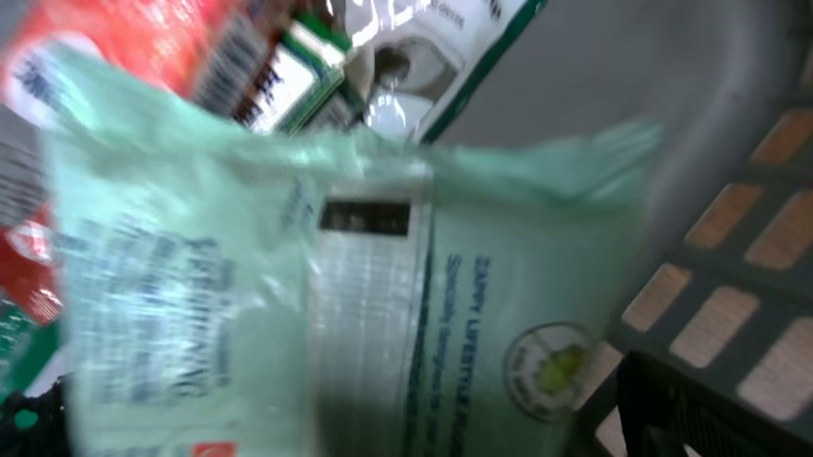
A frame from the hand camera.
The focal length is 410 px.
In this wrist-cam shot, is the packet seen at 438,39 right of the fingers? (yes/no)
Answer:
Yes.
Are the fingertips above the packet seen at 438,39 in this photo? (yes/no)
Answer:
No.
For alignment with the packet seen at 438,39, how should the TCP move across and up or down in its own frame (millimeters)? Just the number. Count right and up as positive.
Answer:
11, 69
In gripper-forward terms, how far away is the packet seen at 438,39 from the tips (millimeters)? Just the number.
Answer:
80
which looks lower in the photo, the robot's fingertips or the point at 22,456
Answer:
The point at 22,456.
